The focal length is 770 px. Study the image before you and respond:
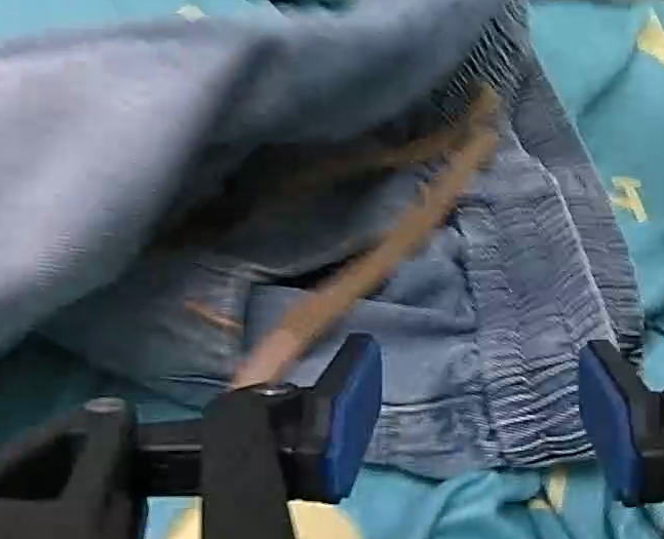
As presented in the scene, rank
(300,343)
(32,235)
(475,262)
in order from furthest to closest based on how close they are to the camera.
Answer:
(475,262), (300,343), (32,235)

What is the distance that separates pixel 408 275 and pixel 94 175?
12.8 cm

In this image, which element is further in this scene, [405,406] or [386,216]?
[386,216]

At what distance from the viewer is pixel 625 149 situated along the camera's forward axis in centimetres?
41.0

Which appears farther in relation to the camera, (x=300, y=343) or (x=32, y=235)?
(x=300, y=343)

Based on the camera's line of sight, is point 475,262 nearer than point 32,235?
No

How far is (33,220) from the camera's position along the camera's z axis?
180 millimetres

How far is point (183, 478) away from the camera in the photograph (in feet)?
0.34

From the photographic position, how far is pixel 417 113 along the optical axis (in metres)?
0.31

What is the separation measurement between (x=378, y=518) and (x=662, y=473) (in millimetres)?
155

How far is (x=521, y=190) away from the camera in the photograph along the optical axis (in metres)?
0.31

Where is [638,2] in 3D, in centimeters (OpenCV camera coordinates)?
(23.9, -21.0, 54.3)

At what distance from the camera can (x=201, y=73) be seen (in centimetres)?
20.0

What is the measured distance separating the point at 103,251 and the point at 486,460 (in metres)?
0.14

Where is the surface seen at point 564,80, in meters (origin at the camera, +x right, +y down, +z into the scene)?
(0.145, -0.118, 0.454)

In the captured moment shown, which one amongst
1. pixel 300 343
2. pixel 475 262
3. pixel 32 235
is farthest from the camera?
pixel 475 262

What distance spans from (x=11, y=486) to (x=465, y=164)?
0.823ft

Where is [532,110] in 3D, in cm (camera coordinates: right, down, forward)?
(10.4, -8.3, 38.6)

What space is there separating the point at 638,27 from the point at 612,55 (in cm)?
5.2

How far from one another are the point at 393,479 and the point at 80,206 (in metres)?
0.13

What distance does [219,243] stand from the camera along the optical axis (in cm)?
25.8

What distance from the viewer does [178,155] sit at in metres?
0.20

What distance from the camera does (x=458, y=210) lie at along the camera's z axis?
0.996 feet
